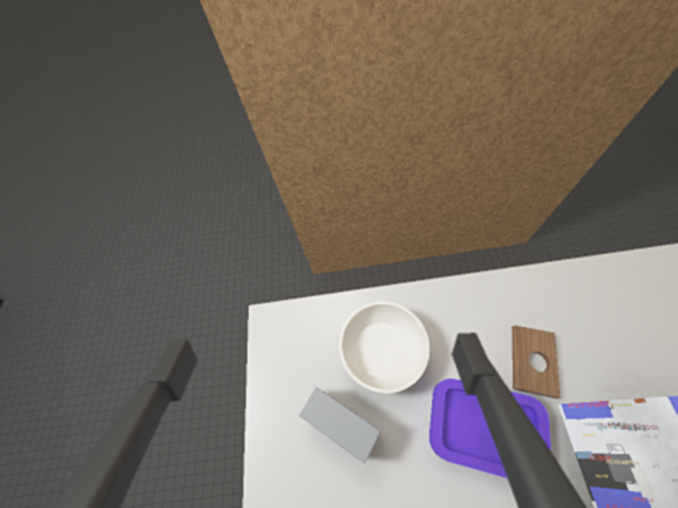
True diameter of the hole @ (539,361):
1.9 centimetres
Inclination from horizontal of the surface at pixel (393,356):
0 deg
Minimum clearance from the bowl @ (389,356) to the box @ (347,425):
2.3 centimetres
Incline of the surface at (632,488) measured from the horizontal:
48 deg
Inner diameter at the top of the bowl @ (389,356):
8.3 centimetres
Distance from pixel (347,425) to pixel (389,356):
8.5 centimetres
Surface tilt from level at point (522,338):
2 deg
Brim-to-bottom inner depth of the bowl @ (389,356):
2.7 centimetres
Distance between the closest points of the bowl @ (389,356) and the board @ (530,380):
8.9 centimetres
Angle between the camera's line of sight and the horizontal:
61 deg
